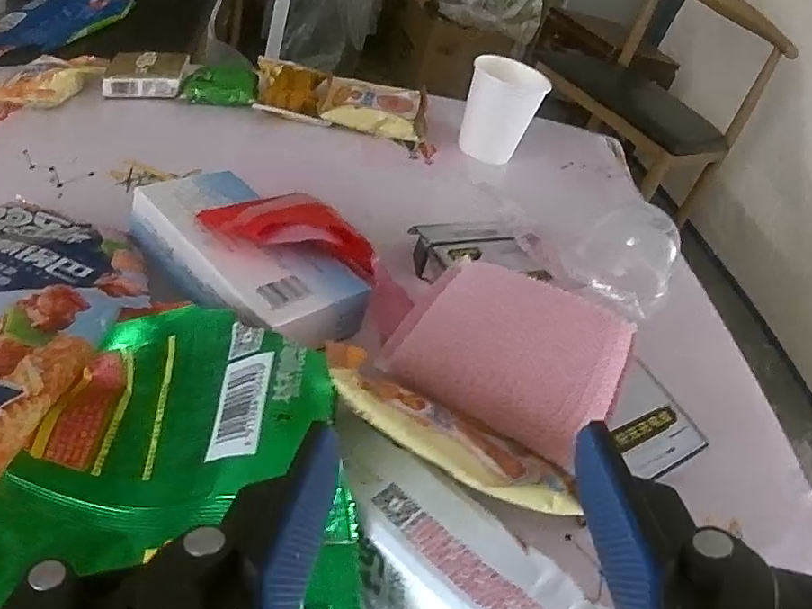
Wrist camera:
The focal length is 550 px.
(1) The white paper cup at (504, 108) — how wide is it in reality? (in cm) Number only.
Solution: 5.8
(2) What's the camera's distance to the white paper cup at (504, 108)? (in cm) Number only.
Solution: 44.2
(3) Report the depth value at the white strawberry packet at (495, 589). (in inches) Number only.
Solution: 6.0
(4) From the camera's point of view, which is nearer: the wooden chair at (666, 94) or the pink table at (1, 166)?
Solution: pink table
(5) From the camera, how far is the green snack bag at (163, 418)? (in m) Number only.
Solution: 0.191
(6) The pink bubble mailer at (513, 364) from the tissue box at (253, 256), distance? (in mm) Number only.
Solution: 133
